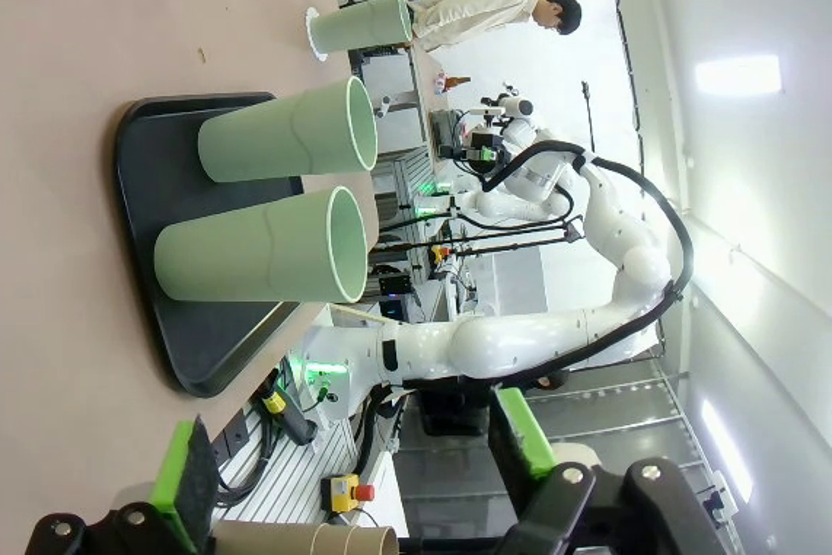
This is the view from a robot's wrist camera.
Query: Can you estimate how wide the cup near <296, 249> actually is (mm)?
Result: 70 millimeters.
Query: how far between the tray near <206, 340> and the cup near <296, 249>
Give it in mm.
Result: 171 millimeters.
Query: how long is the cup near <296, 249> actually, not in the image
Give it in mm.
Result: 168 millimeters.
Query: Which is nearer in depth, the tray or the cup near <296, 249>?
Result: The cup.
